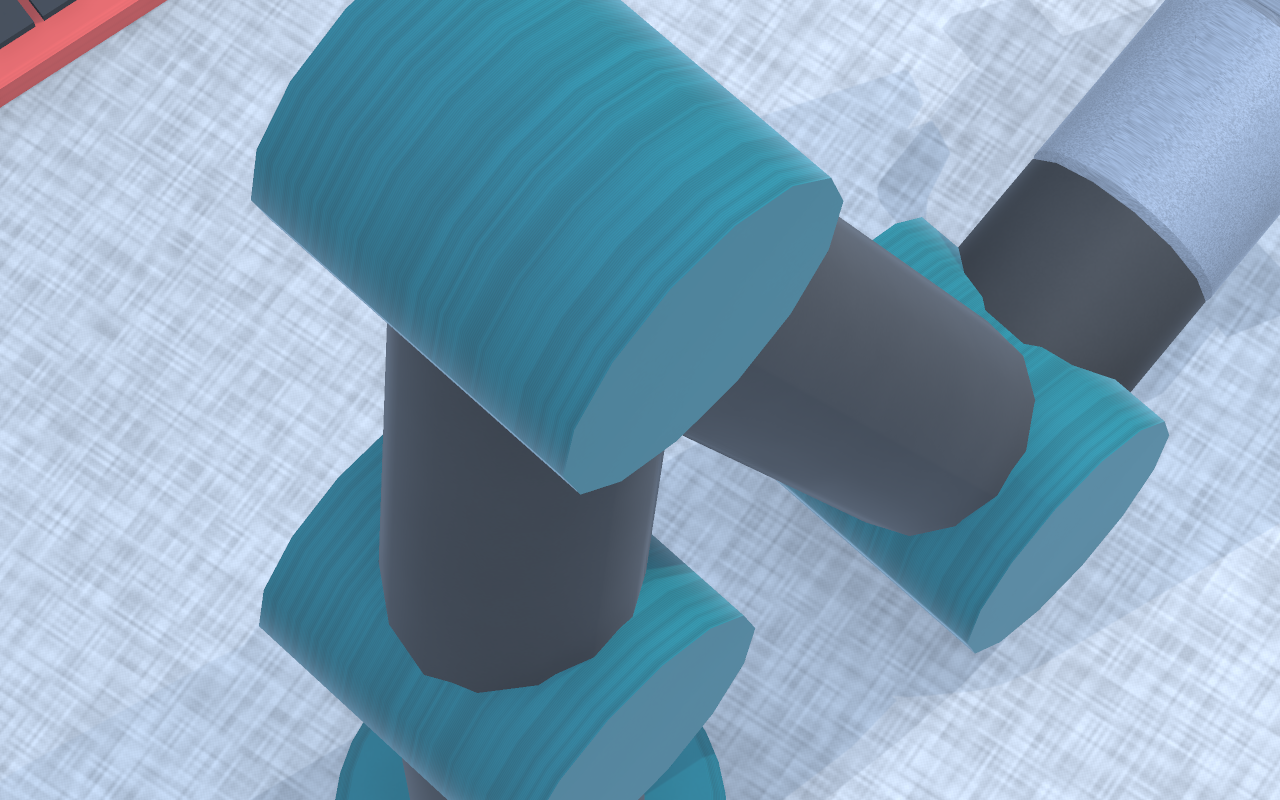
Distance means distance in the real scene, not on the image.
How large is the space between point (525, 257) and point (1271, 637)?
0.455 metres

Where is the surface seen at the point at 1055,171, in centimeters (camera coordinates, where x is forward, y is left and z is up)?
(123.6, -10.8, 5.9)

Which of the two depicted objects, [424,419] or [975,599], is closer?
[424,419]

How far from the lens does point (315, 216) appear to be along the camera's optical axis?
91.0 cm

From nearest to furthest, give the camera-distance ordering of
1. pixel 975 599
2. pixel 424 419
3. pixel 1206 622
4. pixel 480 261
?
pixel 480 261
pixel 424 419
pixel 975 599
pixel 1206 622

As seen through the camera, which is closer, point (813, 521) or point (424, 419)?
point (424, 419)

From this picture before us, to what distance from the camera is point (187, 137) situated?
1348 millimetres

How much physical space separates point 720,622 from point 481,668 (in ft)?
0.193

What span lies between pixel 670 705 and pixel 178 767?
0.760 ft

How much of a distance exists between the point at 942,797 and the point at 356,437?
19.1 cm

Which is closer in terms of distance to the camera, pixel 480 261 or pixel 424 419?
pixel 480 261

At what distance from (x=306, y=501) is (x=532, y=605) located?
0.293 metres

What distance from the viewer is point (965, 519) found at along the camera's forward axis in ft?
3.940

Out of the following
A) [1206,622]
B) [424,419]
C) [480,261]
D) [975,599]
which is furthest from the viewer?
[1206,622]

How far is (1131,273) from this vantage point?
1224 mm

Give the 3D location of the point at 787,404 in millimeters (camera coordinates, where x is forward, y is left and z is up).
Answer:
(1025, -32, -1)

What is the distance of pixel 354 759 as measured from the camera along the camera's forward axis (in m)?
1.242

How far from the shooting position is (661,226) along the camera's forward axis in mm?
879

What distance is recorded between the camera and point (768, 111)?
1349mm

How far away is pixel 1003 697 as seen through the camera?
1.281 m

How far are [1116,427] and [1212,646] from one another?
0.104m

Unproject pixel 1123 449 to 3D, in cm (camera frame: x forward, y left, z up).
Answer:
(120.8, -12.3, -1.3)

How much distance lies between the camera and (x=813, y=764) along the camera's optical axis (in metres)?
1.275
